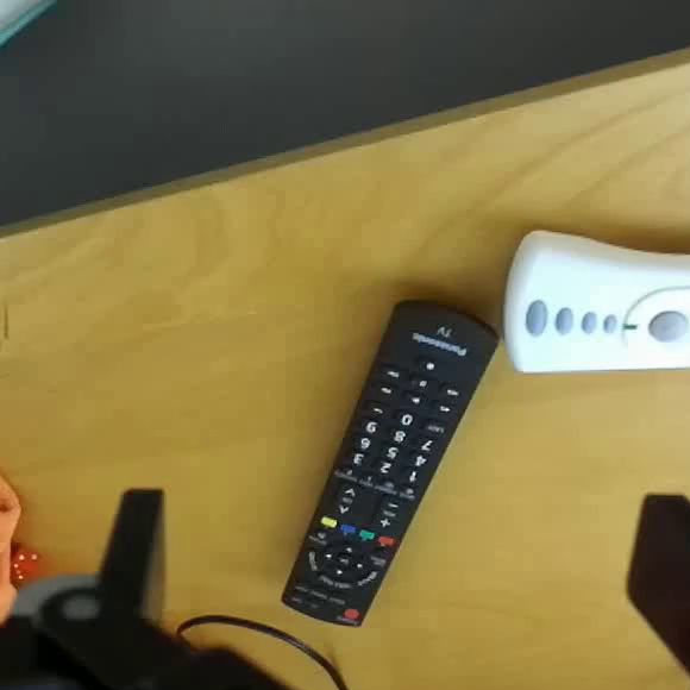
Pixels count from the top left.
Question: Can I get the width of the black remote at (389, 464)?
Answer: approximately 48 millimeters

Question: Find which of the black remote at (389, 464) and the white remote at (675, 302) lies farther from the camera.
Answer: the black remote

